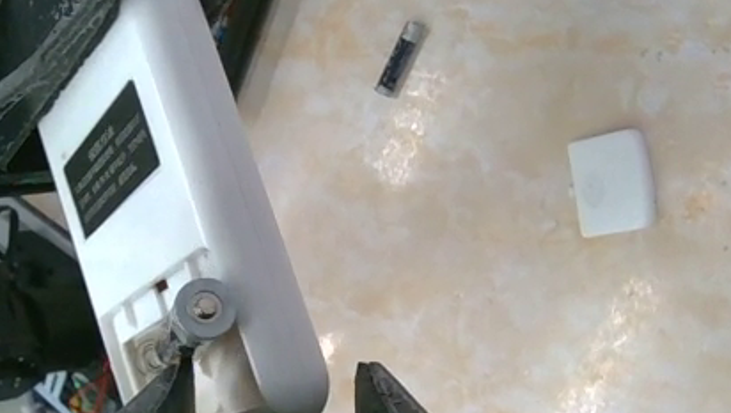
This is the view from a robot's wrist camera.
(1) What's the spatial distance between the loose battery near <400, 59> and point <611, 142>? Tell me briefly.
Solution: About 12.5 centimetres, straight-line.
(2) What's the spatial distance between point <290, 32> and point <545, 158>? Tell me briefly.
Solution: About 17.9 centimetres, straight-line.
(3) What's the spatial distance between point <490, 224> and point <169, 9>? Tell me briefly.
Solution: About 30.7 centimetres, straight-line.
(4) What's the spatial distance between point <726, 275> and point <524, 112>? Tell me briefly.
Solution: About 12.6 centimetres, straight-line.
(5) quick q: point <545, 158> farther from cam than point <290, 32>? (yes/no)
Solution: no
(6) What's the depth of point <611, 142> in this frame? Tell me briefly.
Solution: It's 39.3 centimetres away.
(7) From this vantage point, how far off is the loose battery near <400, 59>? Tell me briefly.
Solution: Roughly 44.4 centimetres from the viewpoint.
